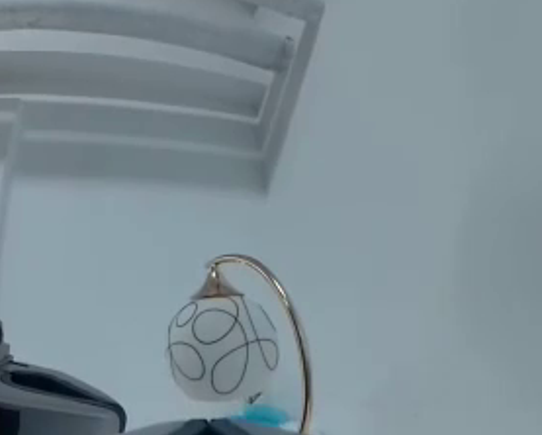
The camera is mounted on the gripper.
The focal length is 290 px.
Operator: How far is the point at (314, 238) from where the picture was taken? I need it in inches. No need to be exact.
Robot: About 34 in.
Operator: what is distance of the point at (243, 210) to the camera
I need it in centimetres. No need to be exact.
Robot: About 109 cm.
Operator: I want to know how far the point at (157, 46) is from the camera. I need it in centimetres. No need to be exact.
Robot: About 97 cm.
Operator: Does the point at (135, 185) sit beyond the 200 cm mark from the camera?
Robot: No.
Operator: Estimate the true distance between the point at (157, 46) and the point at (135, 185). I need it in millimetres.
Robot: About 510 mm.
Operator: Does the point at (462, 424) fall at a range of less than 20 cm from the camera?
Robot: No.
